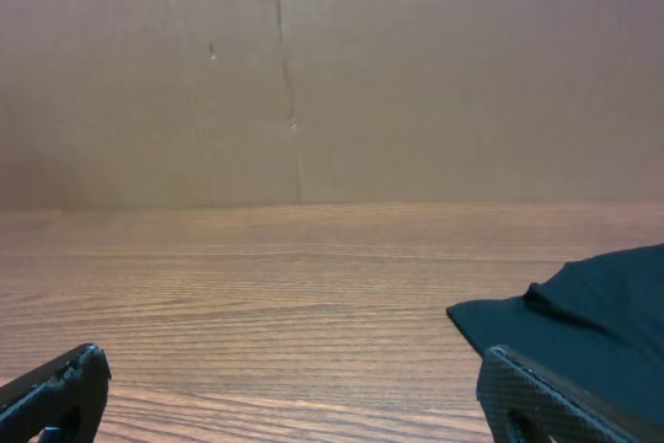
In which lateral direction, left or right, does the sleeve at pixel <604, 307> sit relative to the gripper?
right

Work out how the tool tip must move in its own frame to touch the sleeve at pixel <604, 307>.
right 0.275 m, down 0.145 m, forward 0.217 m

